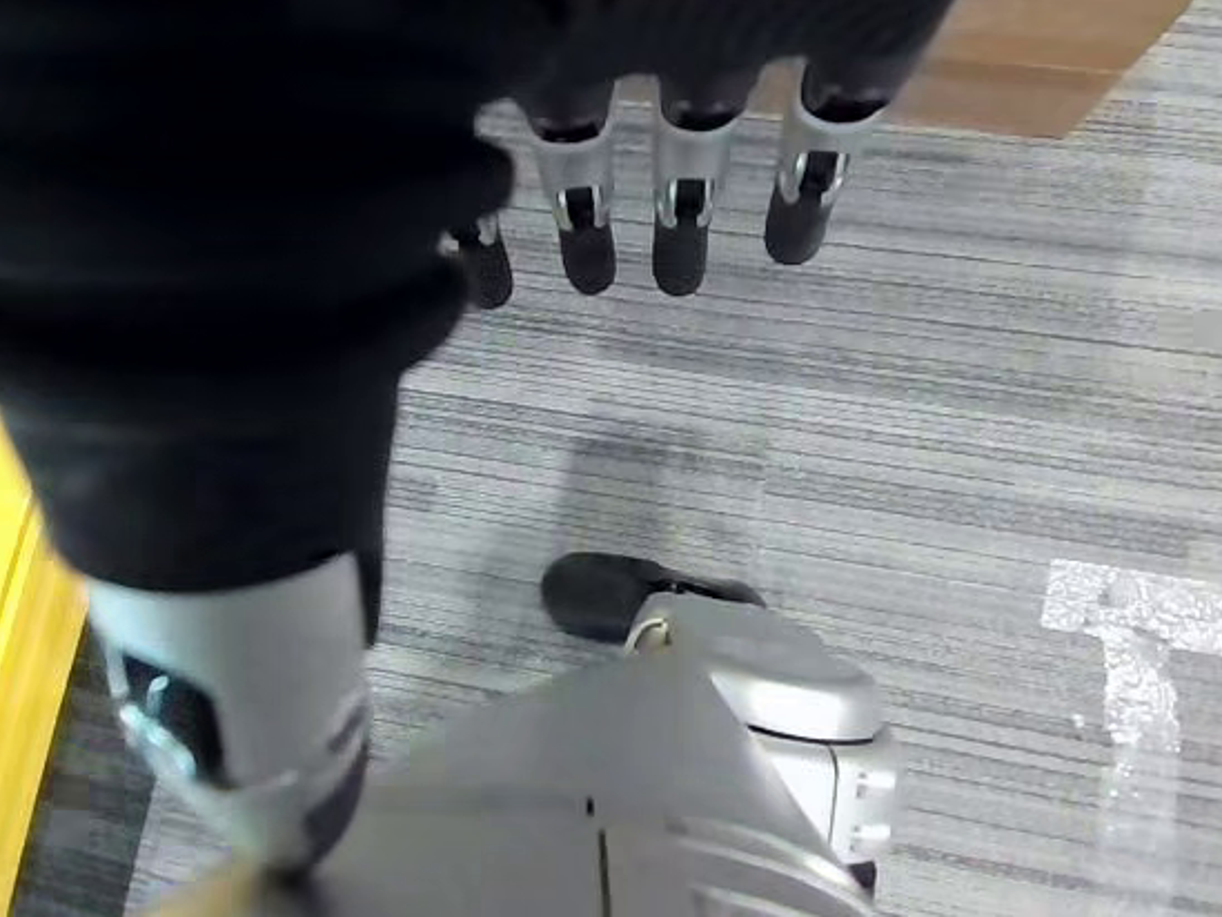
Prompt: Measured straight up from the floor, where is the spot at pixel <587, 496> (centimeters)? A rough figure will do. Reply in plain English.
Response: It's 0 cm up.

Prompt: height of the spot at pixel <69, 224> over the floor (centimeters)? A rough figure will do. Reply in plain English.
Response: It's 53 cm up.

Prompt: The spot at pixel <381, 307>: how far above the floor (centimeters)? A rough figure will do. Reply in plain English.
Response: Its height is 52 cm.

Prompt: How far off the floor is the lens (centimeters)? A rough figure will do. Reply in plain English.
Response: It's 57 cm up.

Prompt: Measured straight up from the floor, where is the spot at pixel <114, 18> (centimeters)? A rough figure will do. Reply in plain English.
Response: Its height is 53 cm.

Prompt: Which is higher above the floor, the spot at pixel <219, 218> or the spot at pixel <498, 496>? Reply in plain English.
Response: It's the spot at pixel <219, 218>.

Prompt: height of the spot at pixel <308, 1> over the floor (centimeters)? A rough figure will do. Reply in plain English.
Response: Its height is 53 cm.

